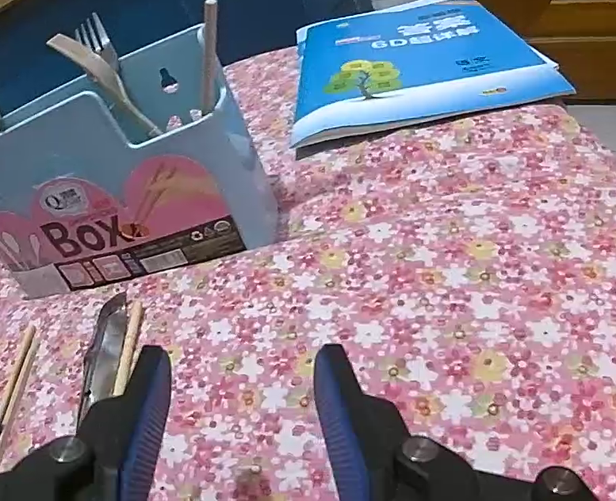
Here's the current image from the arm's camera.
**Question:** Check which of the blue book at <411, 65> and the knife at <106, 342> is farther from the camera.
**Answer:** the blue book

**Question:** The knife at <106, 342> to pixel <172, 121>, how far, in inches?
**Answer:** 5.4 in

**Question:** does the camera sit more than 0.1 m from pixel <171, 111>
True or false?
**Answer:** true

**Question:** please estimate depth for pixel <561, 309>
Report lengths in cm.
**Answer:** 16.8 cm

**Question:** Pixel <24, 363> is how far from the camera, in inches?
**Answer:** 9.5 in

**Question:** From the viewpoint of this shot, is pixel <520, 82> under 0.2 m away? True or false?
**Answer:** false

